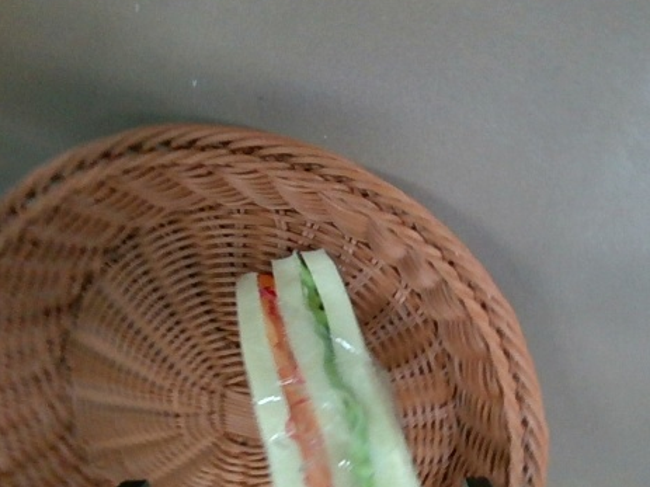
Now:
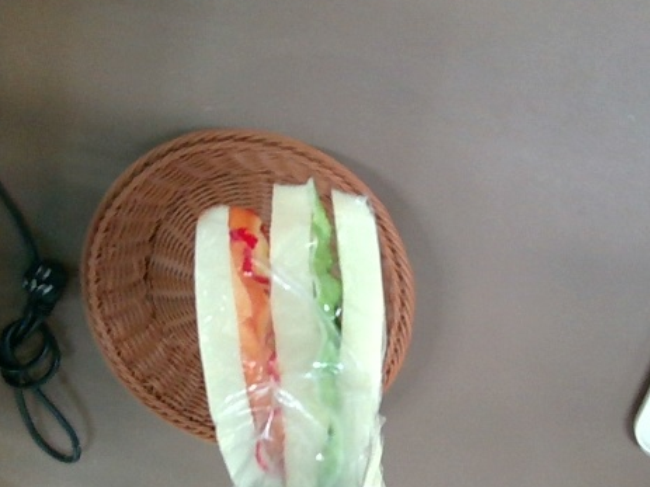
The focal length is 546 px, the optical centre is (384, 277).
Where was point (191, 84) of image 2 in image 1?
[169, 35]
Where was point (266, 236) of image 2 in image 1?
moved
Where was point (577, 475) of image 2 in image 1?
out of view
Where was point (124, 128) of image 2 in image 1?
[42, 102]
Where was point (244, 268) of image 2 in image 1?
moved
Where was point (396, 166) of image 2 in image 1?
[529, 226]
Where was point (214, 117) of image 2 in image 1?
[204, 99]
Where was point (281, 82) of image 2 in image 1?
[336, 46]
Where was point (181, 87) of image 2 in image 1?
[150, 38]
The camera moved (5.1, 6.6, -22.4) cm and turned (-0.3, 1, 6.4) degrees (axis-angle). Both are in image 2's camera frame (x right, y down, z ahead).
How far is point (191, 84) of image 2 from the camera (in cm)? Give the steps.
In image 1: (169, 35)
Lens distortion: small
Without the rotation = (169, 35) rotated by (0.3, -1, -6.4) degrees = (131, 56)
Parallax in x = 131 - 191 = -60 px
Pixels from centre = 131 - 384 = -253 px
Depth = (focal length * move right - pixels from centre * move ahead) / parallax = (546 * 5.1 - (-253) * (-22.4)) / (-60) = (2784.6 - 5667.2) / (-60) = -2882.6 / (-60) = 48.0 cm
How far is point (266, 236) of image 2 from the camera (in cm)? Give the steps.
In image 1: it moved, so can't triangulate
Estimated depth ≈ 15.8 cm
